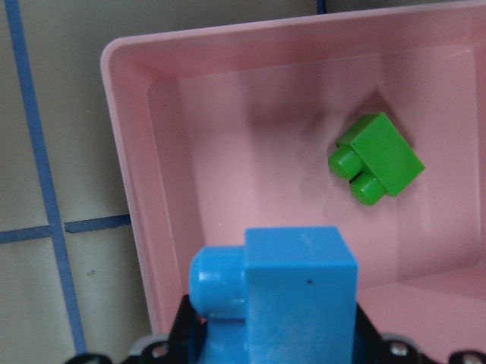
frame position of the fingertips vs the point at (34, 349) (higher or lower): higher
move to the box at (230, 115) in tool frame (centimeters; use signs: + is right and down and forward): [-2.6, -9.9, 15.2]
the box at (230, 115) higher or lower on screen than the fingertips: higher
